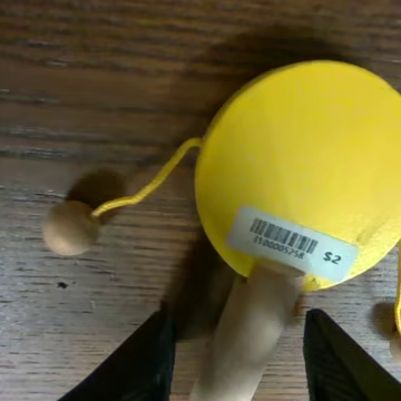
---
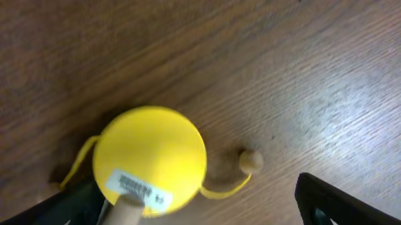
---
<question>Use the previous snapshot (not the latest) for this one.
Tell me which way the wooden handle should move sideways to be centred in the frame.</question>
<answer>Left.</answer>
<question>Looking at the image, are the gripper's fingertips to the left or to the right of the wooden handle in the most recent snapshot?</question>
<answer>Right.</answer>
